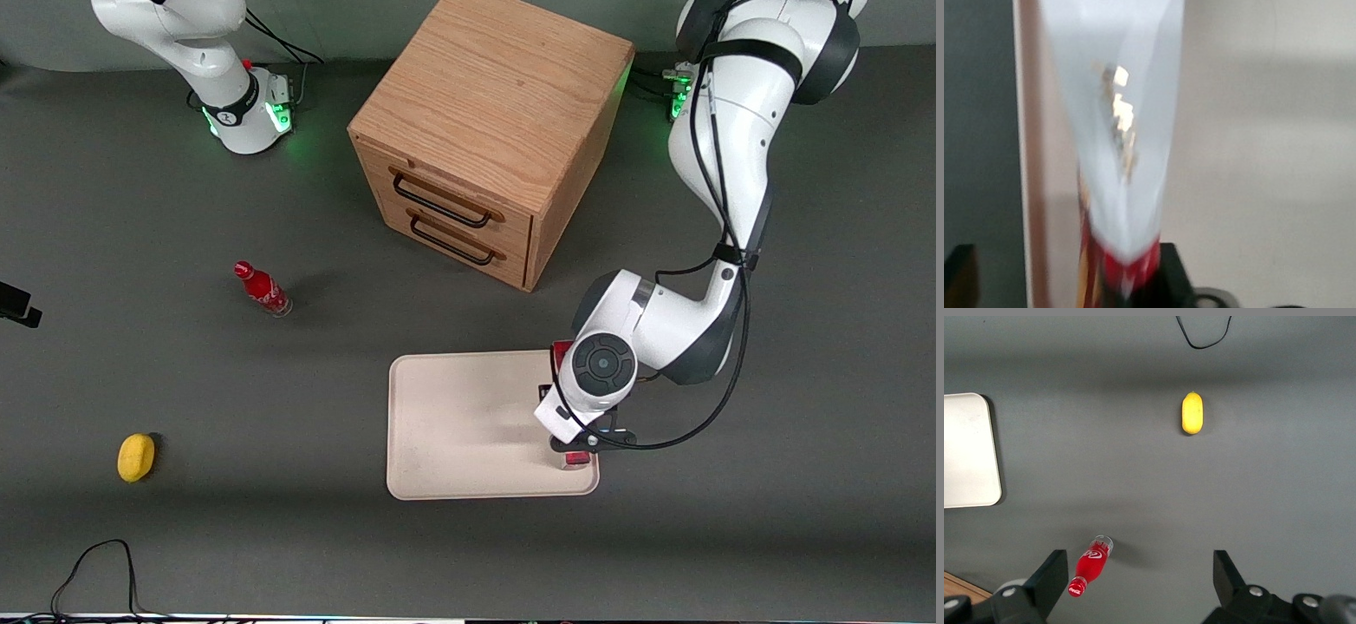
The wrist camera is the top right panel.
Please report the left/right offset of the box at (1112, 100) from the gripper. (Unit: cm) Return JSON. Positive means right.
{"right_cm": 1.7}
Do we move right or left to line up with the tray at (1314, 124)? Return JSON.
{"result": "right"}
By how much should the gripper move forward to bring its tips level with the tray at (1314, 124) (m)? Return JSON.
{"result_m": 0.057}
